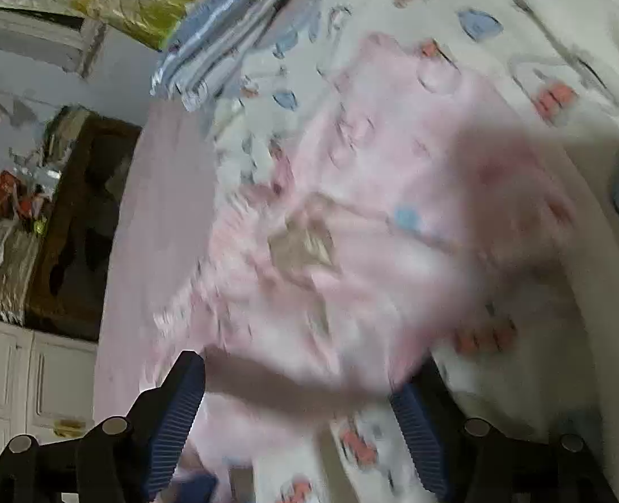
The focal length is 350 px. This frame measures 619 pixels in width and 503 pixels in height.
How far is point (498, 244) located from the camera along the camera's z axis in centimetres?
8.4

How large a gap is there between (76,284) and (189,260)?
45.59 inches

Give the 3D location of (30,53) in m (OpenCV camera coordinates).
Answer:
(-1.136, -0.846, 0.915)

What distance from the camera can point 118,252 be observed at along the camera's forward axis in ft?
1.941

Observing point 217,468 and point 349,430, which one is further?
point 217,468

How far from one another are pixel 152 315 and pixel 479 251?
1.062 ft

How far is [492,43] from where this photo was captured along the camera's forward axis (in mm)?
100

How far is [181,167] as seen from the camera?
392 mm

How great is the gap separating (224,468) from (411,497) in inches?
4.73

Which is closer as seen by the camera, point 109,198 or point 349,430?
point 349,430

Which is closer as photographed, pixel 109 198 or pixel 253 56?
pixel 253 56

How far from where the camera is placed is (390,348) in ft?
0.321

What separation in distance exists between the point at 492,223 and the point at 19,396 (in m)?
1.270

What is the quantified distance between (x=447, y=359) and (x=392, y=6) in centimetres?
17.7

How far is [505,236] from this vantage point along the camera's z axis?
0.271 feet

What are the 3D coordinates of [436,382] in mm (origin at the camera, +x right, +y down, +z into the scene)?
(35, 36, 87)

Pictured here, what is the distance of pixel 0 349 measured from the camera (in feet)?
2.507

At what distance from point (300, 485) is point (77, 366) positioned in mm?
1182

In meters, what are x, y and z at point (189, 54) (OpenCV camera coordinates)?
(-0.129, -0.219, 0.325)

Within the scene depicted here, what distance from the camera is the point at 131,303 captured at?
1.353 feet

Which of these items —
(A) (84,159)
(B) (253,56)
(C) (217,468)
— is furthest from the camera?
(A) (84,159)

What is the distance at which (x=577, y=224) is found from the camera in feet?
0.227

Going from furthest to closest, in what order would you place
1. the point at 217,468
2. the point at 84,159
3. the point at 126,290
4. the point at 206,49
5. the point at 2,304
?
the point at 84,159 → the point at 2,304 → the point at 126,290 → the point at 206,49 → the point at 217,468
